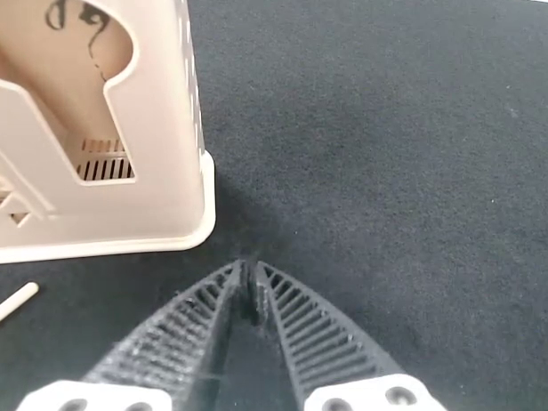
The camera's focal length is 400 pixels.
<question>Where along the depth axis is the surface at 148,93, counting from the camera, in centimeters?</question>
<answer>Maybe 13.3 centimeters.</answer>
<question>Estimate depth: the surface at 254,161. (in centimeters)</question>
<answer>The surface at 254,161 sits about 24.2 centimeters away.</answer>
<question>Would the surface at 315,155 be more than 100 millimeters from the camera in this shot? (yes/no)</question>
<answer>yes</answer>
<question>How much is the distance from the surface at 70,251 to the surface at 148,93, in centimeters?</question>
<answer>About 10.6 centimeters.</answer>
